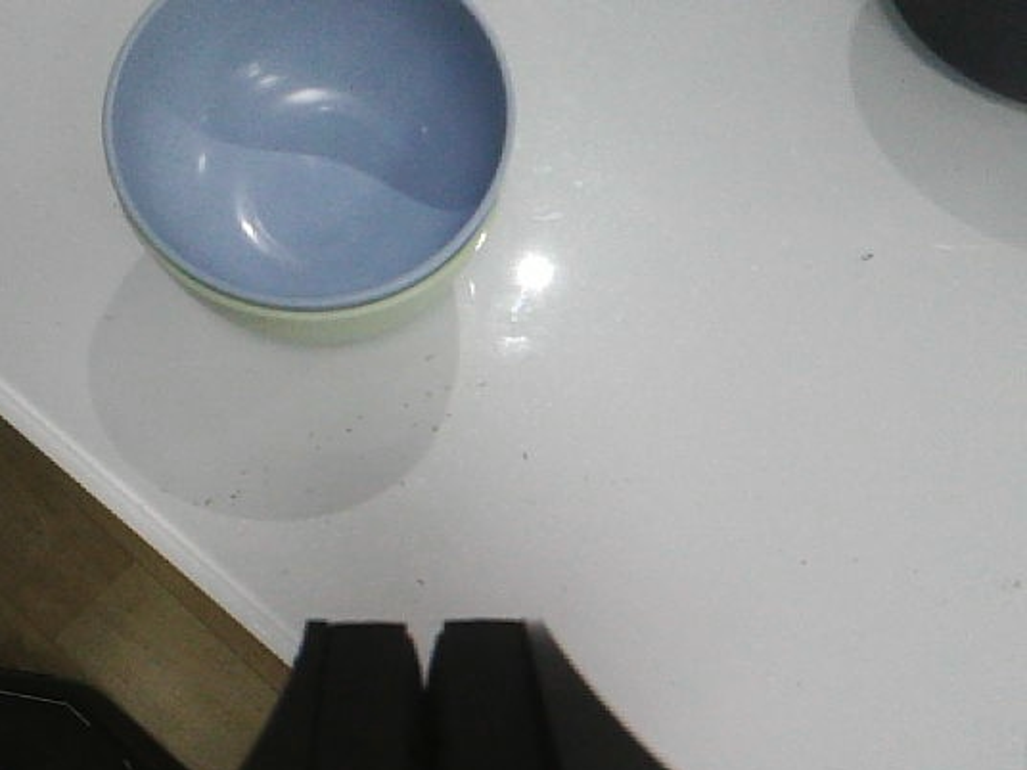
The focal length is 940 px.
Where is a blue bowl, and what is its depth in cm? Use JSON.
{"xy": [309, 148], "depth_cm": 36.9}
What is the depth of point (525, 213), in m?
0.389
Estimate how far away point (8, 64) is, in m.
0.410
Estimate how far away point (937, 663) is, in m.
0.323
